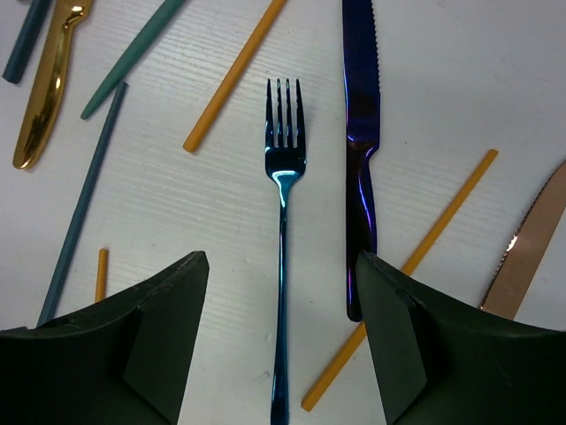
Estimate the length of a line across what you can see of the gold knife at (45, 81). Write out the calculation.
Actual size ~ 1.9 cm
Edge pixels: (35, 78), (64, 87)
Size in pixels = sqrt((64 - 35)**2 + (87 - 78)**2) = 30 px
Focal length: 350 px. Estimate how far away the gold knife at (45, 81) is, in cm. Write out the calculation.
Depth = focal length * actual size / size in pixels = 350 * 1.9 / 30 = 22.2 cm
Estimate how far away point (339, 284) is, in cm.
20.6
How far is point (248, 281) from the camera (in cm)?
21.2
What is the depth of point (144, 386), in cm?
8.4
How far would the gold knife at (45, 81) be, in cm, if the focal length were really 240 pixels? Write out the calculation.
Depth = focal length * actual size / size in pixels = 240 * 1.9 / 30 = 15.2 cm
